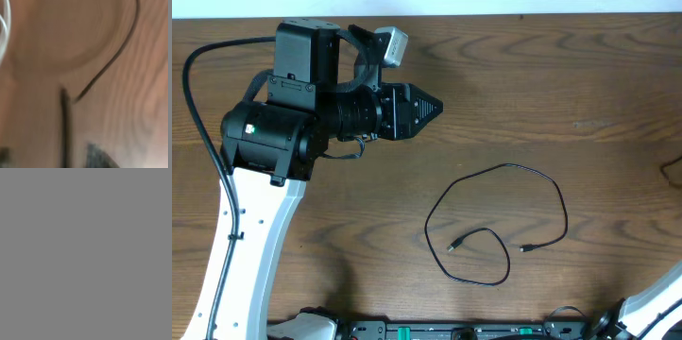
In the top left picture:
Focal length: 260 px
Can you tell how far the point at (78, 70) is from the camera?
33.8 cm.
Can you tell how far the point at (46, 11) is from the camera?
34.3 cm.
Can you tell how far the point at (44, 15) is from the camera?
34.1 cm.
